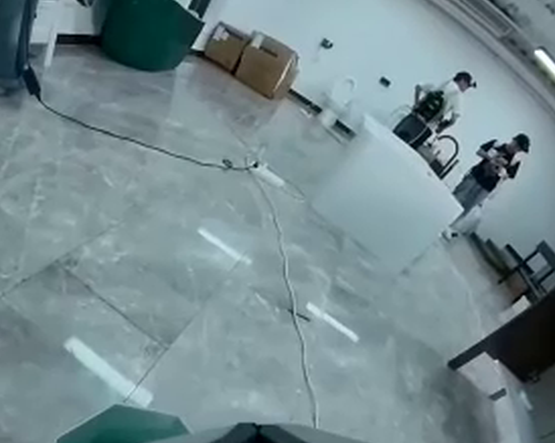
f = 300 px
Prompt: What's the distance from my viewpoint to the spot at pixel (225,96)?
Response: 294.6 centimetres.

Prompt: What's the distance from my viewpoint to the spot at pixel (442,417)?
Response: 109.9 centimetres.

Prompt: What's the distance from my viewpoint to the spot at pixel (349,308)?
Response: 132.7 centimetres.

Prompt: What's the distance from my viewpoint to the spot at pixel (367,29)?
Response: 456.2 centimetres.

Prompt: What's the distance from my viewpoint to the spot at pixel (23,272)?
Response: 64.6 centimetres.

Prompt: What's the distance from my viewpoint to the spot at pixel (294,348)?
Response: 96.9 centimetres.

